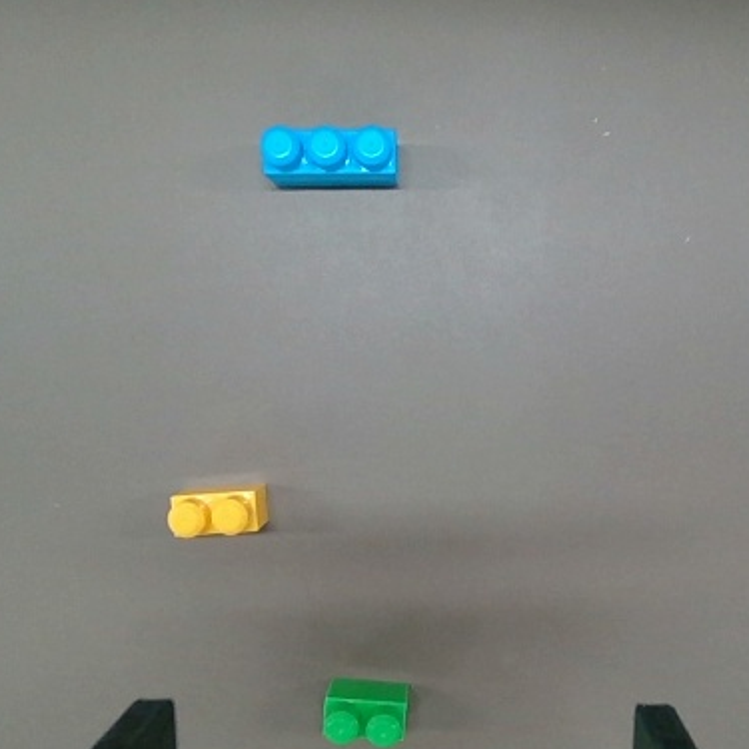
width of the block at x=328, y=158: 4 centimeters.
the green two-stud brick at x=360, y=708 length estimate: 6 centimeters.
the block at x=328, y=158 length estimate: 9 centimeters.
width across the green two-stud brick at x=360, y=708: 4 centimeters.
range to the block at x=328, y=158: 55 centimeters.
